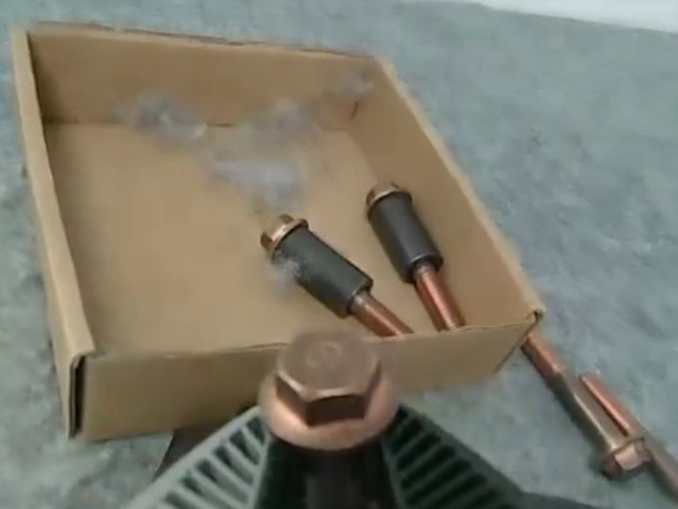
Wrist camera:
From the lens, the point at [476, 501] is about 9.0 centimetres away.
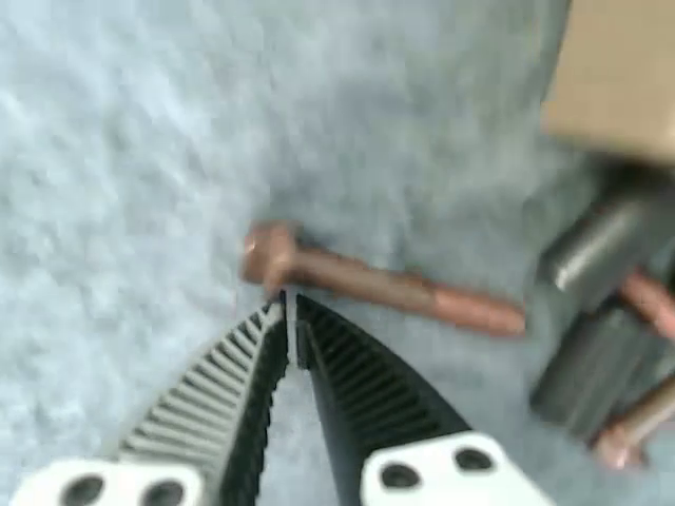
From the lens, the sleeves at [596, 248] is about 10.9 centimetres away.
